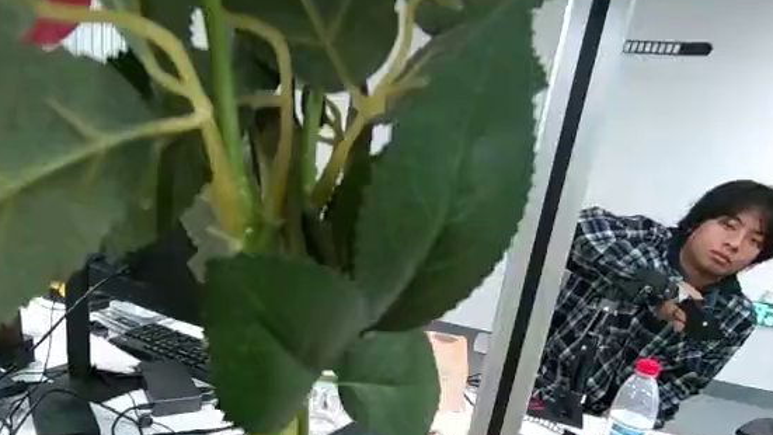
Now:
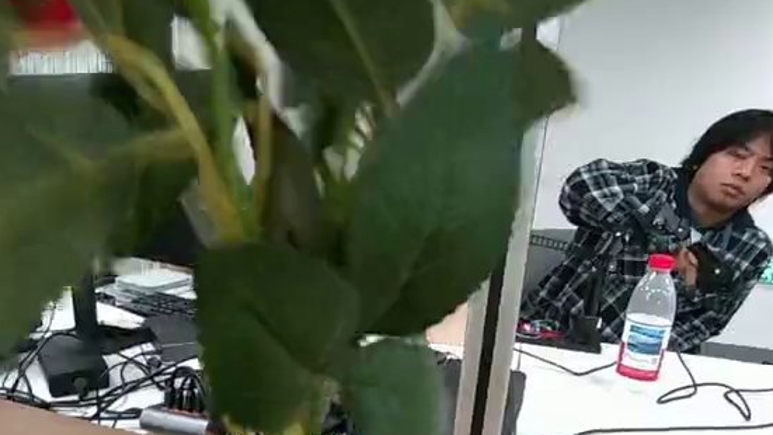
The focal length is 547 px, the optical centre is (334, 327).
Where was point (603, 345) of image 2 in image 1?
[586, 418]
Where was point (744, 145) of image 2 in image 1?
[735, 216]
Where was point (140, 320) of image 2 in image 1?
[134, 363]
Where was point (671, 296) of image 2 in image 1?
[654, 398]
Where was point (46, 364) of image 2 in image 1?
[39, 422]
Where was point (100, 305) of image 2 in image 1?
[93, 339]
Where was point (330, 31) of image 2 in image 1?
out of view
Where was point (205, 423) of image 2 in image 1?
out of view
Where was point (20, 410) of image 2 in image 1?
out of view
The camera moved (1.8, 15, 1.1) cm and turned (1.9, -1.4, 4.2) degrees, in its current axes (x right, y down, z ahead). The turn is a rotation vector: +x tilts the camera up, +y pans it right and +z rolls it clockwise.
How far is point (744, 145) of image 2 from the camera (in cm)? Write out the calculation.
In image 1: (735, 216)
Lens distortion: small
Without the rotation = (735, 216) rotated by (-1.9, 1.4, -4.2) degrees = (744, 203)
Parallax in y = 203 - 145 = 58 px
Pixels from centre = 203 - 327 = -124 px
Depth = (focal length · move down - pixels from centre · move ahead) / parallax = (547 · 15 - (-124) · 1.1) / 58 = (8205 - (-136.4)) / 58 = 8341.4 / 58 = 143.8 cm
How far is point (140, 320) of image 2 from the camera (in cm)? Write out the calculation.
In image 1: (134, 363)
Lens distortion: small
Without the rotation = (134, 363) rotated by (-1.9, 1.4, -4.2) degrees = (152, 395)
Parallax in y = 395 - 320 = 75 px
Pixels from centre = 395 - 327 = 68 px
Depth = (focal length · move down - pixels from centre · move ahead) / parallax = (547 · 15 - 68 · 1.1) / 75 = (8205 - 74.8) / 75 = 8130.2 / 75 = 108.4 cm
